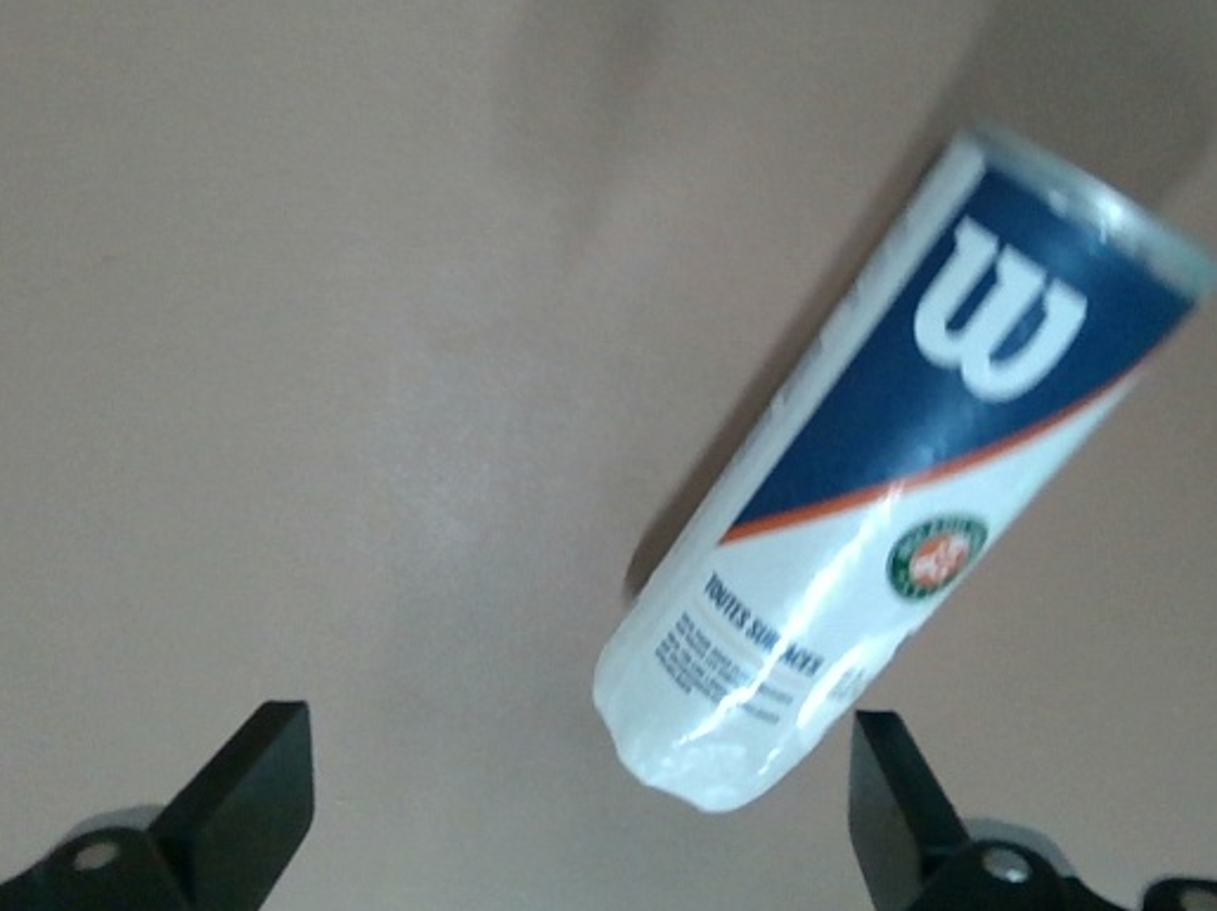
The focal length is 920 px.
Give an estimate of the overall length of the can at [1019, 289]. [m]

0.209 m

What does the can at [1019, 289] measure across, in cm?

7.0 cm

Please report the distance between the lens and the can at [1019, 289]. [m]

0.211 m

